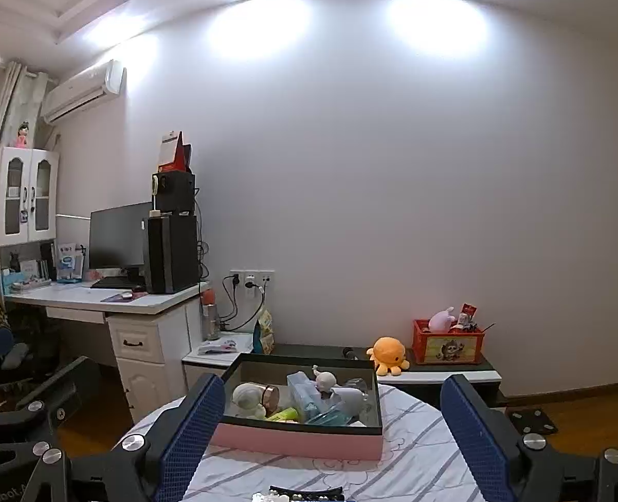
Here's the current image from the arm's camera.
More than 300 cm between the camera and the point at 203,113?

no

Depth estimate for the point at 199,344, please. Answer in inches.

~59.5 in

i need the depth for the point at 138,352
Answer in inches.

~47.1 in

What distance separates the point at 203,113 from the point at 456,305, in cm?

~176.1 cm

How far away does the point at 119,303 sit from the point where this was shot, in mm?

~1207 mm

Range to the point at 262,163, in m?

~1.621 m

